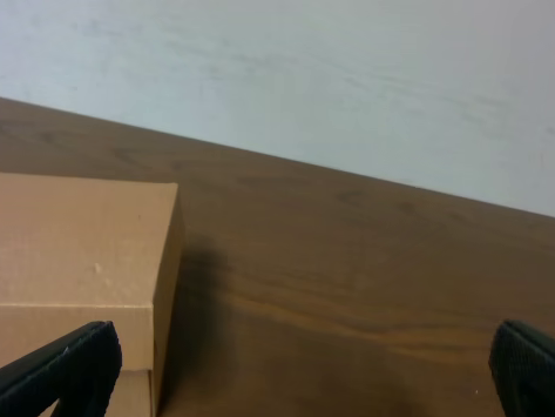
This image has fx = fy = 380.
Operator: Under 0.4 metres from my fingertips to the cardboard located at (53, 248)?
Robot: yep
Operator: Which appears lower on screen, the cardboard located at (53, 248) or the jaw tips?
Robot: the jaw tips
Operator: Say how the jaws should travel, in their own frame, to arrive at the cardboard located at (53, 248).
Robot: 0.135 metres left, then 0.034 metres down, then 0.107 metres forward
